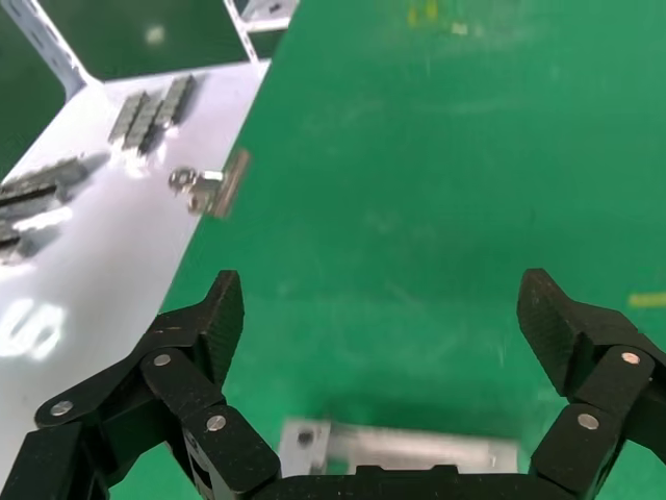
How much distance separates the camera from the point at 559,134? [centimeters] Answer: It's 34.4 cm away.
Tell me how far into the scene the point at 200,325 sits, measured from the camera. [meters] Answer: Maybe 0.125 m.
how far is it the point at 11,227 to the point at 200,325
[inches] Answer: ~23.5 in
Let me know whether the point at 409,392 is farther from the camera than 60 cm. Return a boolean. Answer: false
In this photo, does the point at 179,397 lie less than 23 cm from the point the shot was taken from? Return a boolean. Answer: true
